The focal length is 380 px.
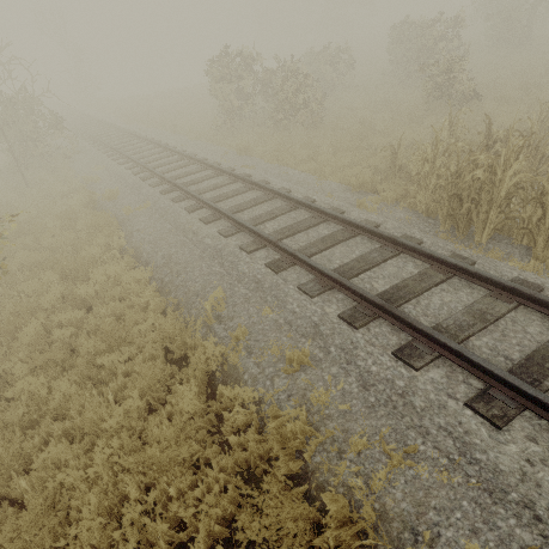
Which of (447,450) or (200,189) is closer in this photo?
(447,450)

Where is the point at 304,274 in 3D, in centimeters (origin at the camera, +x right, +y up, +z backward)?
(51, -3, -681)

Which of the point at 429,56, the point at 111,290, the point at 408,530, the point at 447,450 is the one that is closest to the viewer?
the point at 408,530

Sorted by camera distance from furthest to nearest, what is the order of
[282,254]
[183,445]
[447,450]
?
[282,254] > [183,445] > [447,450]

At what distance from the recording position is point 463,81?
1646cm

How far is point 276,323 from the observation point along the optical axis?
600 cm

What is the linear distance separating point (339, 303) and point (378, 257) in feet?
4.58

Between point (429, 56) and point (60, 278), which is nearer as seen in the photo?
point (60, 278)

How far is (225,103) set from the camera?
1823cm

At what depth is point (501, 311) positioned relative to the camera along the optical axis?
5.29m

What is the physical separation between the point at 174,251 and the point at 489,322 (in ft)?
20.6

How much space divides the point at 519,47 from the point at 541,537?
29.5 m

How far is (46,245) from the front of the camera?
10.4m

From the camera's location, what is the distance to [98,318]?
7030 millimetres

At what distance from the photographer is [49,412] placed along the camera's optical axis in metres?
5.18

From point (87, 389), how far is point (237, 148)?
1109 cm

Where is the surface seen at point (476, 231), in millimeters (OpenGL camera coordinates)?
(3567, 723, -7165)

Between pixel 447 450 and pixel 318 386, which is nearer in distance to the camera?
pixel 447 450

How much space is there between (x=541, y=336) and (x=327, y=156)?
937 centimetres

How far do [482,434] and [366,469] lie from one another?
1214 mm

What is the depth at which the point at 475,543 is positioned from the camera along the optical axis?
2951 mm

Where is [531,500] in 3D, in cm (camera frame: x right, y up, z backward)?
(226, -200, -331)

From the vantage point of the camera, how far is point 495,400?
410cm
